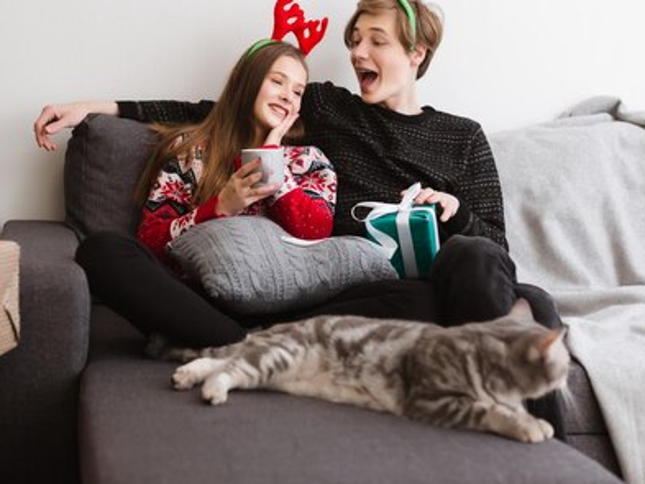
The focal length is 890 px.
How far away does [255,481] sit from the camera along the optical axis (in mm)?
1175

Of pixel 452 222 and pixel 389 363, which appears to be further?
pixel 452 222

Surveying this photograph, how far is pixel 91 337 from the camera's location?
1842 mm

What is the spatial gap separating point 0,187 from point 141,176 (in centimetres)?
43

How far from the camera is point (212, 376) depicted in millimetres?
1484

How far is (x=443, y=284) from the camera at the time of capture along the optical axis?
1.86 metres

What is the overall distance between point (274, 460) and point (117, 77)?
1477mm

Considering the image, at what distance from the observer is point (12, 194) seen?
2.36 metres

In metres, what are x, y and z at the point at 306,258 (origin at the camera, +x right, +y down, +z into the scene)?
(-0.03, 0.03, 1.85)

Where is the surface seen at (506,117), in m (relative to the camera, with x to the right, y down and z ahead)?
(0.56, -0.38, 2.75)

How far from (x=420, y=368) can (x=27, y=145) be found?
1369 millimetres

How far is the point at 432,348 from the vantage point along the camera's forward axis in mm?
1523

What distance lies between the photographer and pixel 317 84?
2431 millimetres

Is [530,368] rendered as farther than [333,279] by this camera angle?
No

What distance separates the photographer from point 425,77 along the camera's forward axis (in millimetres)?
2674

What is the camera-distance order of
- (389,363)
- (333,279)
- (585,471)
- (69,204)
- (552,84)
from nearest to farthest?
1. (585,471)
2. (389,363)
3. (333,279)
4. (69,204)
5. (552,84)

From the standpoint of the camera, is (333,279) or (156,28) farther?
(156,28)

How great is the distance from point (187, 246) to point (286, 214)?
301mm

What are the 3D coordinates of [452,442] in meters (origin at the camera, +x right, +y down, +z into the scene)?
(0.19, 0.30, 1.36)

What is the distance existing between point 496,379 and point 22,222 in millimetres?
1355

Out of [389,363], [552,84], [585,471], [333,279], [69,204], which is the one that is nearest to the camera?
[585,471]

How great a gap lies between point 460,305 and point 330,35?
3.59ft

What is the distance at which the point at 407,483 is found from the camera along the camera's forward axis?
1.21 m
